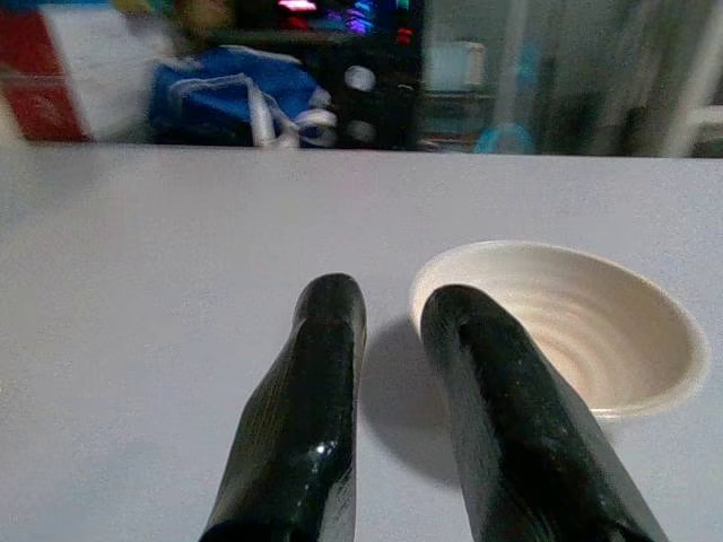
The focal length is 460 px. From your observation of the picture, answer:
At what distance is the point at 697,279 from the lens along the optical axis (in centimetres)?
36.4

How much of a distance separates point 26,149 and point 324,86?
0.528 m

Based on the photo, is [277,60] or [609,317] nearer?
[609,317]

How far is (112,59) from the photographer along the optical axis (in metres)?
0.845

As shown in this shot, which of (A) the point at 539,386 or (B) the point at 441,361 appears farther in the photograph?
(B) the point at 441,361

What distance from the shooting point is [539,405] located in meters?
0.062

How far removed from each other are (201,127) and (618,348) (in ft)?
2.421

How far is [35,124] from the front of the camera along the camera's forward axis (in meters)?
0.810

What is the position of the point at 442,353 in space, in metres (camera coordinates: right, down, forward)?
(0.016, 0.017, 0.088)

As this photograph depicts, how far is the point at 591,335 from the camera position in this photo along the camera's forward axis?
274 millimetres

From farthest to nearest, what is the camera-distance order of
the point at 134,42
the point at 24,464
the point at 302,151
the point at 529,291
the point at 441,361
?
the point at 134,42 → the point at 302,151 → the point at 529,291 → the point at 24,464 → the point at 441,361

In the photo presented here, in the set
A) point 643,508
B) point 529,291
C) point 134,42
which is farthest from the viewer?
point 134,42

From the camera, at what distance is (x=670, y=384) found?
0.219 meters

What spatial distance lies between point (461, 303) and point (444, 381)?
0.015 metres

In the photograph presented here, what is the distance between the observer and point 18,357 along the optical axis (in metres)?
0.301

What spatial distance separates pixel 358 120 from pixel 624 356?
775 mm

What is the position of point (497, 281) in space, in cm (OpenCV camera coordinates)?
(8.9, 1.0, 29.8)

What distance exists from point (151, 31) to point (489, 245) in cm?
92.6

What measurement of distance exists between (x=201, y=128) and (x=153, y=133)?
12.5 cm

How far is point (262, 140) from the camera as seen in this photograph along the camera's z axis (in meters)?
0.742

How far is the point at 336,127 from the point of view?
3.008 ft

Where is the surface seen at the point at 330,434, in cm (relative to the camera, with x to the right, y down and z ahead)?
(-0.4, 2.1, 5.8)
